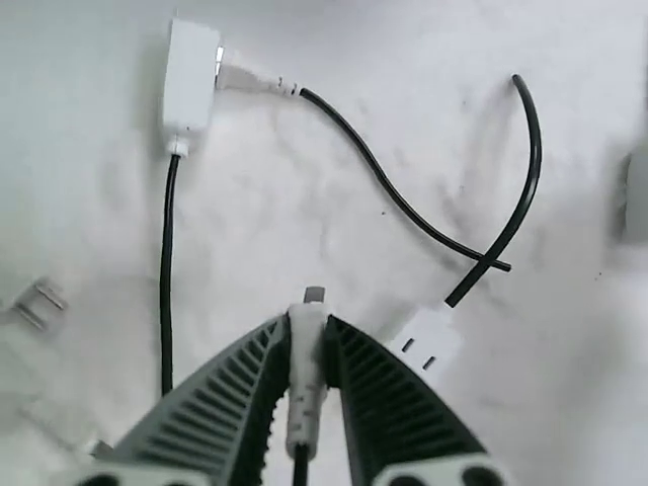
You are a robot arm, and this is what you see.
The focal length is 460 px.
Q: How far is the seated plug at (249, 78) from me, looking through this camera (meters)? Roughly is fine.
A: approx. 0.21 m
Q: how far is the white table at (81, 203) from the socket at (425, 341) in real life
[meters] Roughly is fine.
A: approx. 0.17 m
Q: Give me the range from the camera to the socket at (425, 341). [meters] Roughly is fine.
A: approx. 0.21 m
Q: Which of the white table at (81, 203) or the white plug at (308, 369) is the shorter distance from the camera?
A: the white plug
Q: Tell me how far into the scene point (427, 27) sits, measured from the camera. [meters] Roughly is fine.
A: approx. 0.20 m
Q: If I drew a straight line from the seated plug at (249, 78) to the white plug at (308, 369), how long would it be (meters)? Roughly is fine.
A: approx. 0.14 m
